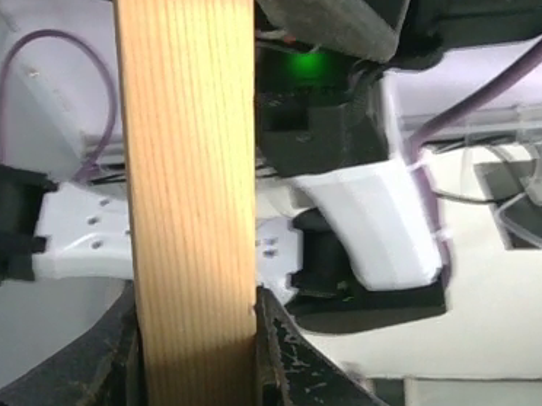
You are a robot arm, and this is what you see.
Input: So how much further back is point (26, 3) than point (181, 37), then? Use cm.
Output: about 56.7 centimetres
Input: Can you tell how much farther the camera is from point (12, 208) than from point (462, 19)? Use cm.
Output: about 21.1 centimetres
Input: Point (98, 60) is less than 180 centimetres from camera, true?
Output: yep
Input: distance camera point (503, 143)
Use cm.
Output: about 75.5 centimetres
